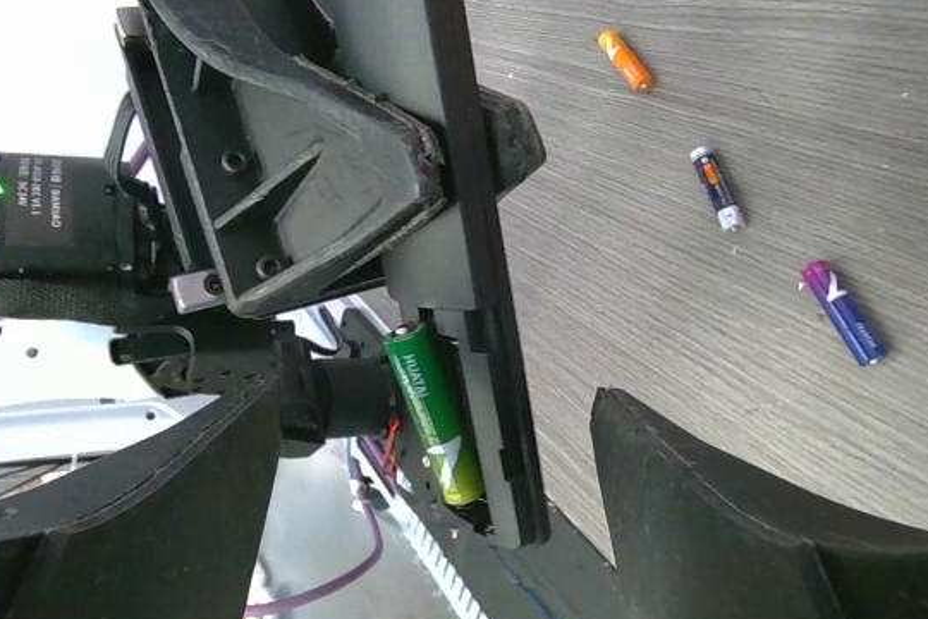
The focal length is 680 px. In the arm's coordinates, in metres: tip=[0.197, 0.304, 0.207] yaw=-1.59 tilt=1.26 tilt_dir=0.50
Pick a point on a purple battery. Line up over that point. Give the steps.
Purple battery: at (866, 348)
Going straight down, the gripper lands at: (435, 395)
Gap right in the picture ~ 0.007 m
Gap up in the picture ~ 0.016 m
Picture right, in the arm's axes = (cos(yaw), sin(yaw)) = (cos(-1.59), sin(-1.59)) = (-0.019, -1.000)
Picture up, in the arm's axes = (-sin(yaw), cos(yaw)) = (1.000, -0.019)
Move = gap right * picture right + gap up * picture up = 0.007 * (-0.019, -1.000) + 0.016 * (1.000, -0.019) = (0.016, -0.007) m
New position = tip + move = (0.197, 0.304) + (0.016, -0.007) = (0.213, 0.297) m
Distance to move = sqrt(0.016**2 + (-0.007)**2) = 0.017 m
Already lined up (within 0.02 m)? 0.017 < 0.02, so yes
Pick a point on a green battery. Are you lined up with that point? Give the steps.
Green battery: at (413, 353)
Going straight down, the gripper lands at: (435, 395)
Gap right in the picture ~ 0.001 m
Gap up in the picture ~ 0.009 m
Picture right, in the arm's axes = (cos(yaw), sin(yaw)) = (cos(-1.59), sin(-1.59)) = (-0.019, -1.000)
Picture up, in the arm's axes = (-sin(yaw), cos(yaw)) = (1.000, -0.019)
Move = gap right * picture right + gap up * picture up = 0.001 * (-0.019, -1.000) + 0.009 * (1.000, -0.019) = (0.009, -0.001) m
New position = tip + move = (0.197, 0.304) + (0.009, -0.001) = (0.206, 0.303) m
Distance to move = sqrt(0.009**2 + (-0.001)**2) = 0.009 m
Lined up (within 0.02 m)? 0.009 < 0.02, so yes
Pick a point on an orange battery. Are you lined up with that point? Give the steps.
Orange battery: at (610, 43)
Going straight down, the gripper lands at: (435, 395)
Gap right in the picture ~ -0.105 m (measured in the arm's xy plane; from this camera angle, the point appears right of the landing spot)
Gap up in the picture ~ 0.178 m
Picture right, in the arm's axes = (cos(yaw), sin(yaw)) = (cos(-1.59), sin(-1.59)) = (-0.019, -1.000)
Picture up, in the arm's axes = (-sin(yaw), cos(yaw)) = (1.000, -0.019)
Move = gap right * picture right + gap up * picture up = -0.105 * (-0.019, -1.000) + 0.178 * (1.000, -0.019) = (0.180, 0.102) m
New position = tip + move = (0.197, 0.304) + (0.180, 0.102) = (0.377, 0.406) m
Distance to move = sqrt(0.180**2 + 0.102**2) = 0.207 m
Lined up (within 0.02 m)? 0.207 >= 0.02, so no
